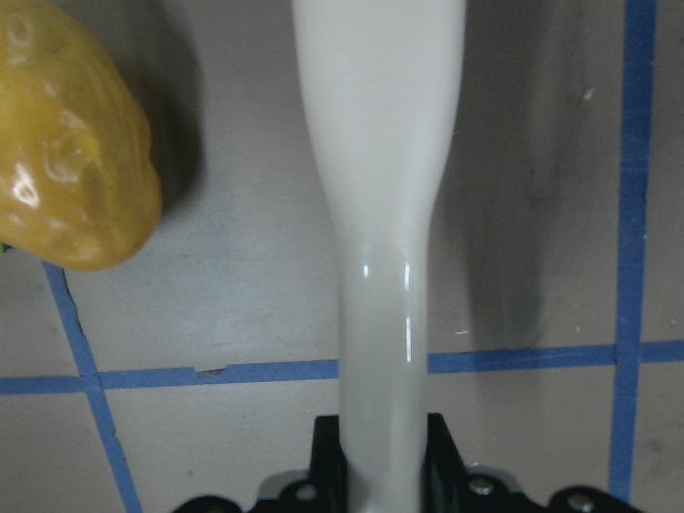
* **pixel column 101, row 86 range from camera (cm):** 17.1
* **pixel column 270, row 310 distance from lens (cm):** 22.6
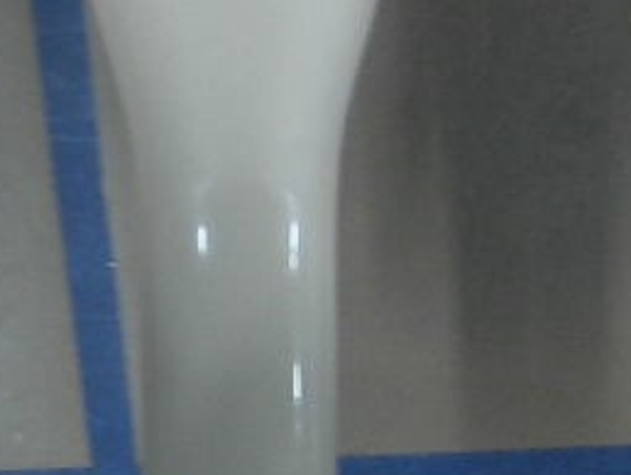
* **pixel column 333, row 177 range from camera (cm):** 12.8
* **pixel column 240, row 368 distance from lens (cm):** 12.1
